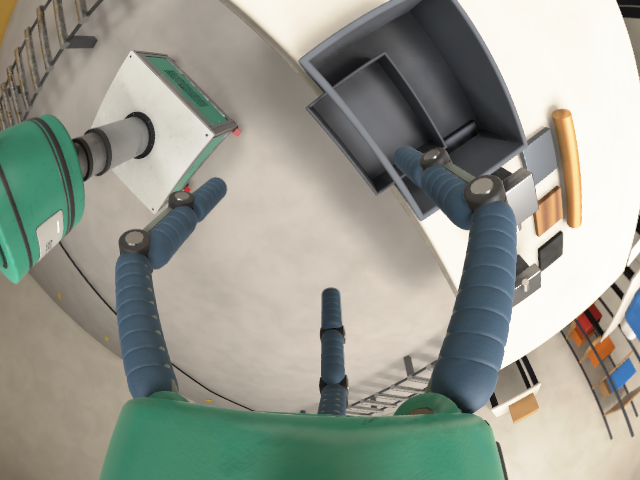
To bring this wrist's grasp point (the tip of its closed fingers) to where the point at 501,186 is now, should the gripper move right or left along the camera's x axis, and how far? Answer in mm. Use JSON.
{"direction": "right", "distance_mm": 59}

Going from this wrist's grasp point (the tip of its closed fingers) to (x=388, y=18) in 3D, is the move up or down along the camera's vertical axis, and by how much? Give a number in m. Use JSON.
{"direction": "up", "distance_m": 0.243}

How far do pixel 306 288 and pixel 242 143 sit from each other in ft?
3.164

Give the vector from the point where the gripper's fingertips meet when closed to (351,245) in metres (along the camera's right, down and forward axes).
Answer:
(0.180, 0.045, 1.199)

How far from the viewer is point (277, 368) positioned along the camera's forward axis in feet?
7.262

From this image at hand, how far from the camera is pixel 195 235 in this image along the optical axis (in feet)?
4.408

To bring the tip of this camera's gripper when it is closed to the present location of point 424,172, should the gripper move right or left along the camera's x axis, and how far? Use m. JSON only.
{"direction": "right", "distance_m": 0.049}

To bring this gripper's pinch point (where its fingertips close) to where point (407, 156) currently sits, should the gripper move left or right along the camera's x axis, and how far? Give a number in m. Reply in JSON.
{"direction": "right", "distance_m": 0.050}

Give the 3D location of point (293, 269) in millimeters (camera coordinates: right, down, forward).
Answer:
(-162, 180, 1469)

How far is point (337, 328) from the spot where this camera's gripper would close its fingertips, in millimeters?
82

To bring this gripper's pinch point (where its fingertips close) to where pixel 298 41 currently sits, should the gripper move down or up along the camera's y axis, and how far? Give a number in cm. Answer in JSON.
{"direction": "up", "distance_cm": 24.7}

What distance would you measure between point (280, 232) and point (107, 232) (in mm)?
1384

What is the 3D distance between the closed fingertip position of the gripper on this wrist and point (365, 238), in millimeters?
1200

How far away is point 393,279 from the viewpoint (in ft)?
4.946

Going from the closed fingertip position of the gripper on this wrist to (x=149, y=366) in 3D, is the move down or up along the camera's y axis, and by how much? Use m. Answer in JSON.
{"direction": "down", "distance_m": 0.049}

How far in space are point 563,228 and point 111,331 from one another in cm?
395.4

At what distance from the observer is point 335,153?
3.553 feet

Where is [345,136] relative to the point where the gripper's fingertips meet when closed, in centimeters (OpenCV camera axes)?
(3.6, -12.3, 13.6)

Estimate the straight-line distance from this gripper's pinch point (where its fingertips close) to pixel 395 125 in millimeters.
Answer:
213

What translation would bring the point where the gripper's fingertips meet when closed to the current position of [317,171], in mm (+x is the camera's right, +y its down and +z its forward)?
(-10, -314, 967)
